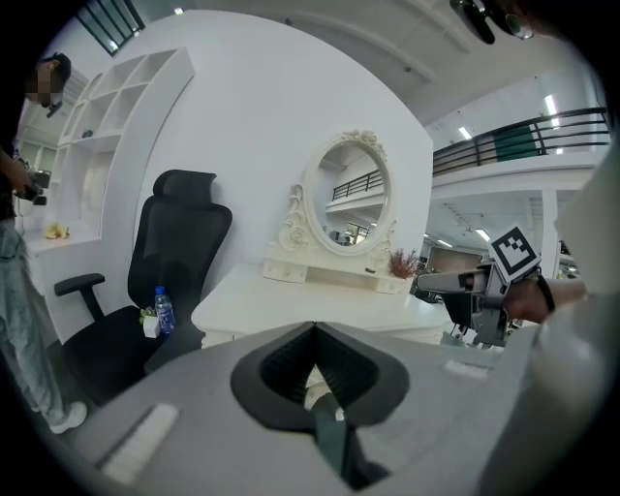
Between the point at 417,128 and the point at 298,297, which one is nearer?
the point at 298,297

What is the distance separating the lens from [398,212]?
31.91 inches

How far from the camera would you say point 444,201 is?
2232 mm

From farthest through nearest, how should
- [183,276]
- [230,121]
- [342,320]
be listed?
[230,121] → [183,276] → [342,320]

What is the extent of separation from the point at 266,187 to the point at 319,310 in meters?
0.615

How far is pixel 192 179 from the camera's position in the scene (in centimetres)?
52.7

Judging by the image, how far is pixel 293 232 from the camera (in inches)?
25.75

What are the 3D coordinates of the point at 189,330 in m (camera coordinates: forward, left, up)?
(0.477, 0.529, -0.362)

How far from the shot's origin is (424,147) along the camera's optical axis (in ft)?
2.766

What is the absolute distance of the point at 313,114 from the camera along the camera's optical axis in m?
0.655

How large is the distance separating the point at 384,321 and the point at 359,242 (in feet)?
1.539

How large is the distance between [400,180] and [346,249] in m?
0.582

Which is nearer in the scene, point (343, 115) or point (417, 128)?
point (343, 115)

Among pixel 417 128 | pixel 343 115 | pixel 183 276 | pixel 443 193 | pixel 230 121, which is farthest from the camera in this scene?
pixel 443 193

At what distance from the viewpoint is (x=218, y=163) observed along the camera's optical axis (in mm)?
626

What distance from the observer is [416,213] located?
862 mm

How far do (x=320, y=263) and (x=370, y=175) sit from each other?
0.588m

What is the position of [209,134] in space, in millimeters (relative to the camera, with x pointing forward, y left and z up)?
(590, 559, 630)

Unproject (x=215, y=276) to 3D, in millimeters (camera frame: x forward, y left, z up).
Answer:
(675, 495, -149)

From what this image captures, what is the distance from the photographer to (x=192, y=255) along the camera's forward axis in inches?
20.38

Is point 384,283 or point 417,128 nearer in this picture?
point 384,283

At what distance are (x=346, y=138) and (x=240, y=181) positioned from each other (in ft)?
1.937

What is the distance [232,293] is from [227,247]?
394mm
